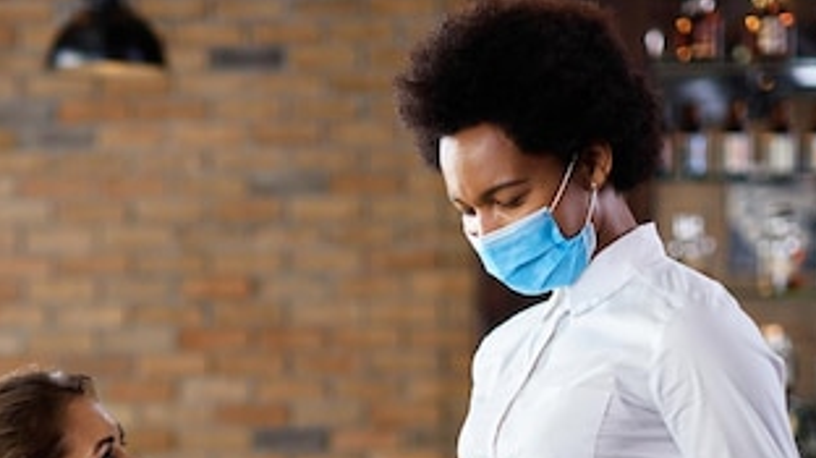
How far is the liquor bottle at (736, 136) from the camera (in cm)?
494.9
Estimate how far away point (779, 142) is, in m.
4.922
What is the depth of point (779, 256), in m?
5.141
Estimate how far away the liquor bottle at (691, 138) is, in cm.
496.5
